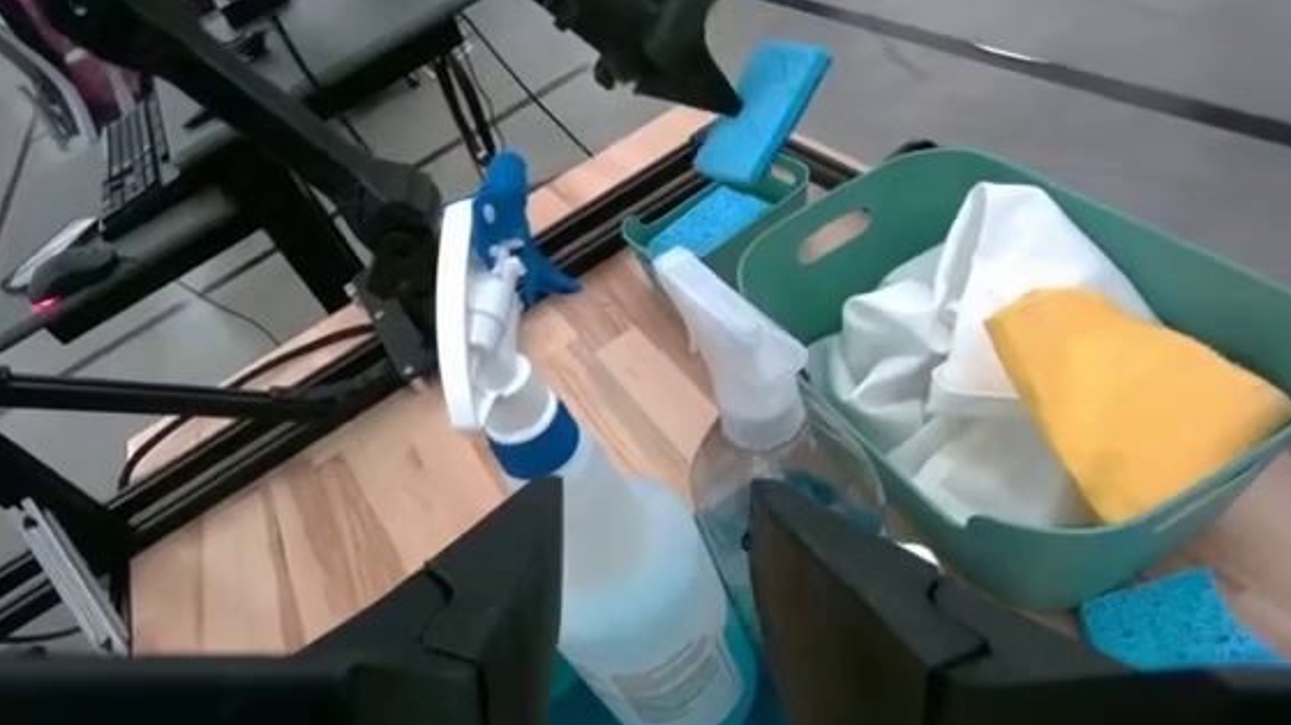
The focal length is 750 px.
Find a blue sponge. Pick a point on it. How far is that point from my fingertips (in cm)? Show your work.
Where the fingertips would meet: at (660, 509), depth: about 10.9 cm
Blue sponge: at (779, 79), depth: about 53.9 cm
Ahead = object depth - fingertip depth = 53.9 - 10.9 = 43.0 cm
Right of the fingertips: about 12.8 cm
Down from the fingertips: about -23.6 cm
Total distance = sqrt(ahead^2 + right^2 + down^2) = sqrt(43.0^2 + 12.8^2 + (-23.6)^2) = 50.7 cm
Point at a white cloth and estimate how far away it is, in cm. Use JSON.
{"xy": [906, 368], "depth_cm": 45.2}
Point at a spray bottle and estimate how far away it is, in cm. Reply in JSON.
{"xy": [657, 645], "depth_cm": 32.2}
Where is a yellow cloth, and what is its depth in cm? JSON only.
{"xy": [1148, 409], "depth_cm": 36.9}
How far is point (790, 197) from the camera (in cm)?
61.9
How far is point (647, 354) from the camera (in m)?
0.639
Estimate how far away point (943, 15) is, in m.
2.458
